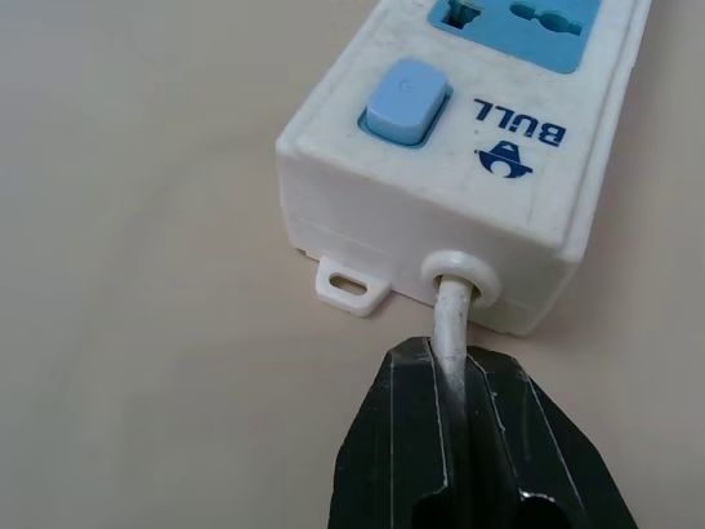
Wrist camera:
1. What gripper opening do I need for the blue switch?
13 mm
